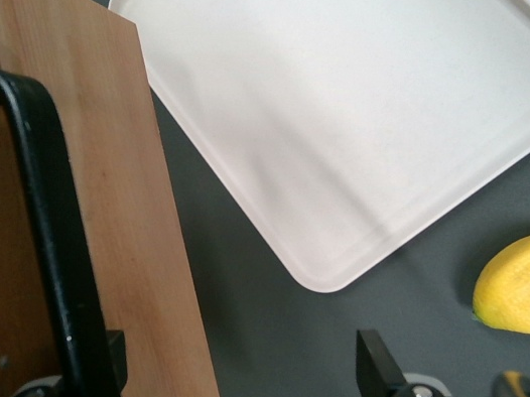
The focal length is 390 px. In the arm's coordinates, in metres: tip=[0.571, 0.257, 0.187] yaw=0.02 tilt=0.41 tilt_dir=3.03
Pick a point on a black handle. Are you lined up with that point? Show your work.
Black handle: at (91, 394)
Where the gripper would land: (346, 245)
Error right in the image ≈ -0.018 m
Error up in the image ≈ 0.002 m
Image right, in the arm's axes = (cos(yaw), sin(yaw)) = (cos(0.02), sin(0.02)) = (1.000, 0.020)
Image up, in the arm's axes = (-sin(yaw), cos(yaw)) = (-0.020, 1.000)
Move = error right × image right + error up × image up = -0.018 × (1.000, 0.020) + 0.002 × (-0.020, 1.000) = (-0.018, 0.002) m
Target = tip + move = (0.571, 0.257) + (-0.018, 0.002) = (0.553, 0.259) m
Length of the move = √((-0.018)² + 0.002²) = 0.018 m
Lined up (within 0.02 m)? 0.018 < 0.02, so yes
